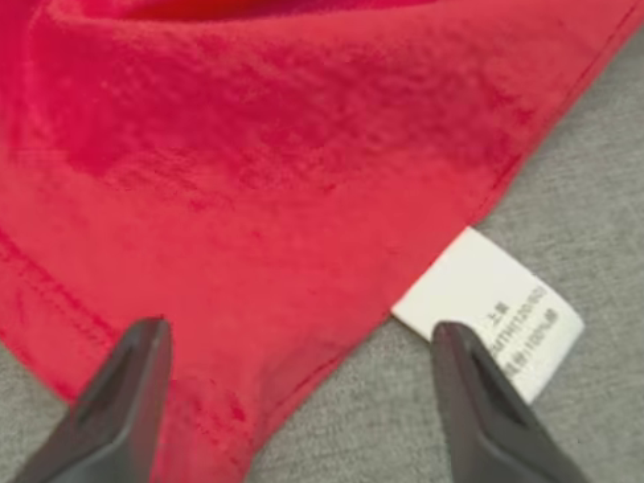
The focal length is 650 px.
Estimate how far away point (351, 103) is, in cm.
13.8
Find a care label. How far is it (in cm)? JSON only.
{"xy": [478, 289], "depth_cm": 13.2}
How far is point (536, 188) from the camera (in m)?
0.148
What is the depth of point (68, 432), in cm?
8.1
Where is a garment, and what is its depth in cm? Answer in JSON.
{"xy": [202, 66], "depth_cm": 13.7}
